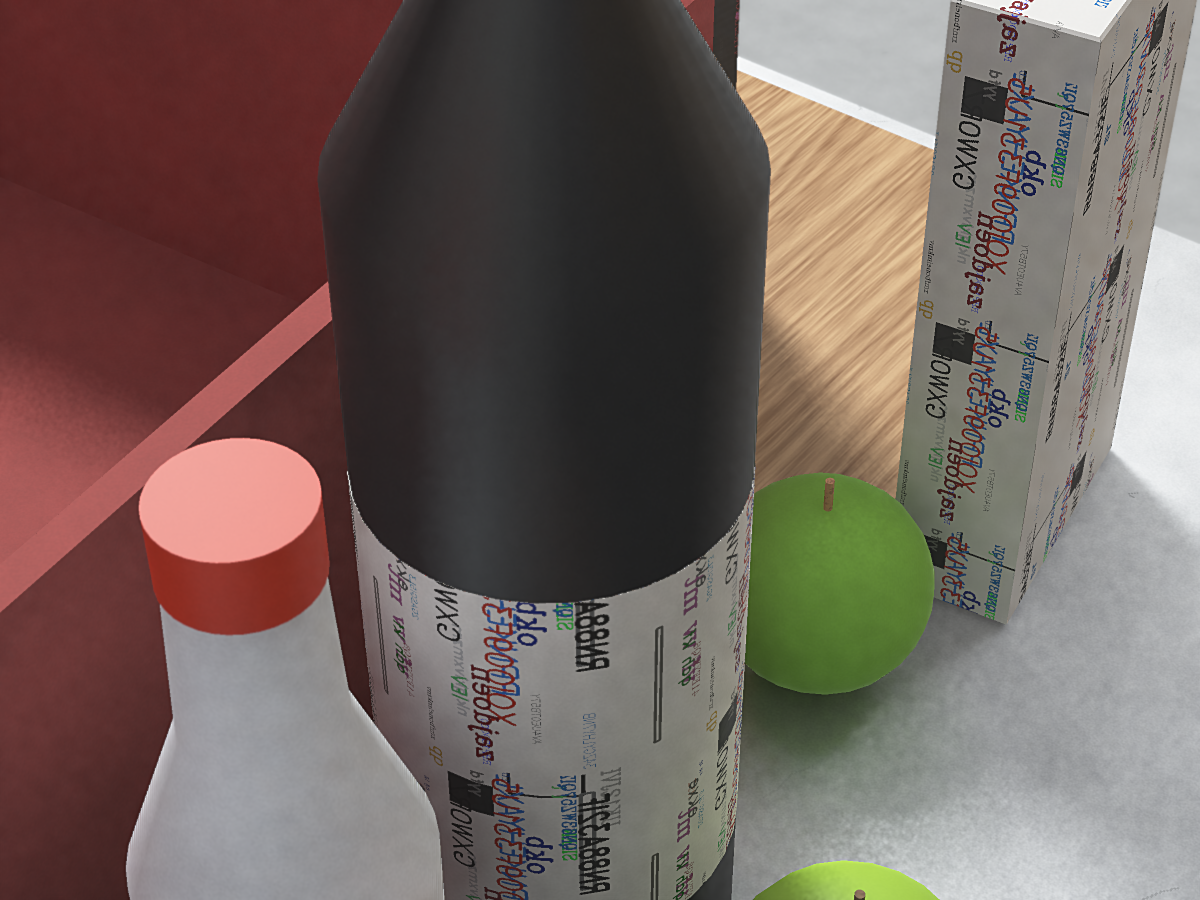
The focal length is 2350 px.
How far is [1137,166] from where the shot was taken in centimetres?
63.4

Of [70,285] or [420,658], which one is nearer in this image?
[420,658]

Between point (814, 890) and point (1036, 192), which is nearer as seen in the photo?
point (814, 890)

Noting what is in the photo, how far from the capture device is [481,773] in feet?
1.695

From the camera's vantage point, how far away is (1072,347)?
63.7cm

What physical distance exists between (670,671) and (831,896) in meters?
0.079

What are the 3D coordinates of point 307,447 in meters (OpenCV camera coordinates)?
(-0.066, -0.001, 0.532)

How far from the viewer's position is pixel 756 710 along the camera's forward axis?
0.661 metres

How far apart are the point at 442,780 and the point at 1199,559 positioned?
0.283 m

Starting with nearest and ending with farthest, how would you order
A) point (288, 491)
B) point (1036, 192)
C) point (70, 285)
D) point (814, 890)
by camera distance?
point (288, 491), point (814, 890), point (1036, 192), point (70, 285)

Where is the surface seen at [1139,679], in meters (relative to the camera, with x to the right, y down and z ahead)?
(0.154, 0.065, 0.669)

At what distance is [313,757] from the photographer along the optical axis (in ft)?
1.361

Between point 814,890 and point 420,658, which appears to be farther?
point 814,890

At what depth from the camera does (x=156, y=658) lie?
0.509m

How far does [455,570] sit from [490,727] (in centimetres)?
4.6

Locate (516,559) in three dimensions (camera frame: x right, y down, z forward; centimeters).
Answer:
(-1.7, 2.2, 46.9)

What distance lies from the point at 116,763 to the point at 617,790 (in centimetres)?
11.0

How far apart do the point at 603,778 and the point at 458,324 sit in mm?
130

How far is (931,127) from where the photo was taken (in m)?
2.536

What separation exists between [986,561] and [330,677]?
306mm

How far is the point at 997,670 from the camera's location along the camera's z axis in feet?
2.204

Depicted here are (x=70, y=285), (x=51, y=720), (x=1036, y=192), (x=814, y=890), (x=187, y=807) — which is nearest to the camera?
(x=187, y=807)

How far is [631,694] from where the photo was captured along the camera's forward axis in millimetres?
500
